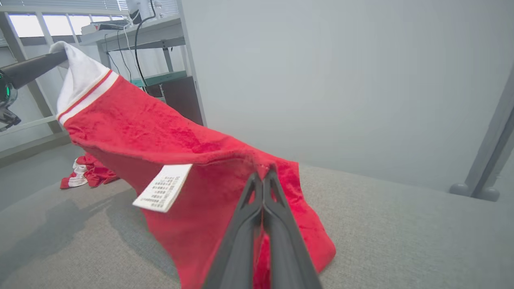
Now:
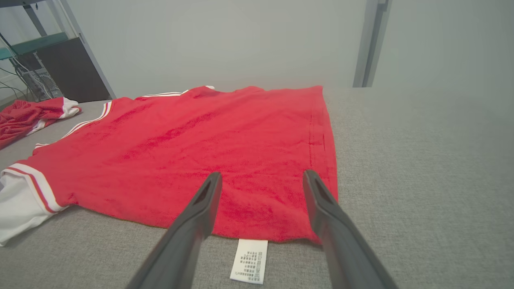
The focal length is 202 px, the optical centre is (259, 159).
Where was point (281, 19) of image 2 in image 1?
[386, 94]
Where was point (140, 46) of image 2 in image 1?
[239, 98]
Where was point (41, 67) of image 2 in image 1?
[161, 96]
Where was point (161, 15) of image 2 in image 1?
[263, 76]
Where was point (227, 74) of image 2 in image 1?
[312, 136]
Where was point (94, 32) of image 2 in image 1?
[206, 81]
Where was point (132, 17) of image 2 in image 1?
[239, 75]
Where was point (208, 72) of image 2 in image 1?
[294, 130]
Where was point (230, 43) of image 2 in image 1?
[323, 109]
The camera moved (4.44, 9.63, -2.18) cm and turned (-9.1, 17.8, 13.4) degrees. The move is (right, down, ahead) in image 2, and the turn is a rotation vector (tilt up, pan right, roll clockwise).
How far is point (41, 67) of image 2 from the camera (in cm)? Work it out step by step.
In image 1: (161, 96)
Lens distortion: too large to triangulate
Estimated depth ≈ 104.9 cm
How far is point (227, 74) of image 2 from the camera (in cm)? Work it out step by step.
In image 1: (312, 136)
Lens distortion: small
Without the rotation = (312, 136) rotated by (9.1, -17.8, -13.4) degrees = (239, 99)
Disparity in y = 99 - 74 = 25 px
Pixels from centre = 99 - 159 = -60 px
Depth = (focal length · move down - pixels from centre · move ahead) / disparity = (202 · 9.63 - (-60) · (-2.18)) / 25 = (1945.26 - 130.8) / 25 = 1814.46 / 25 = 72.6 cm
